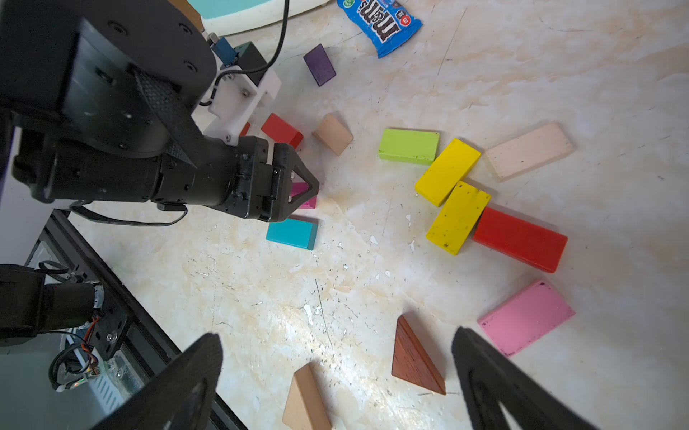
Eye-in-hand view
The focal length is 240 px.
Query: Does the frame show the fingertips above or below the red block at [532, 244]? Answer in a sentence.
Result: The fingertips appear below the red block at [532, 244] in the frame.
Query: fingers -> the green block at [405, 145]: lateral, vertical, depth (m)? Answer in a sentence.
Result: The green block at [405, 145] is 0.073 m right, 0.026 m up and 0.200 m forward.
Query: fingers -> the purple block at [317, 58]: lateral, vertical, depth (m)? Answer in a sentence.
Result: The purple block at [317, 58] is 0.029 m left, 0.109 m up and 0.318 m forward.
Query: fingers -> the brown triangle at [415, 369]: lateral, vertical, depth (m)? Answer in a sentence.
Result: The brown triangle at [415, 369] is 0.063 m right, 0.110 m down and 0.058 m forward.
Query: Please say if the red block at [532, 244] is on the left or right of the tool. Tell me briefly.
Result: Right for the red block at [532, 244].
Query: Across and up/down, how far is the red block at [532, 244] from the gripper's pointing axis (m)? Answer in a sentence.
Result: In the tool frame, pointing the fingers straight at the red block at [532, 244] calls for a shift of 0.161 m right and 0.027 m down.
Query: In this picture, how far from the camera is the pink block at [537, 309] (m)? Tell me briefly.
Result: Around 0.188 m.
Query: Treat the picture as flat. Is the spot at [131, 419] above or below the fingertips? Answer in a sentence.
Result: In the picture, the spot at [131, 419] is below the fingertips.
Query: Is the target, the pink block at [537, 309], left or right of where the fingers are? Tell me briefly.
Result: Right!
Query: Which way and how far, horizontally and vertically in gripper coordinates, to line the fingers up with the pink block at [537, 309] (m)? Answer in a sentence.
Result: To line the gripper up with the pink block at [537, 309] in its own frame, it should move 0.156 m right and 0.063 m down.
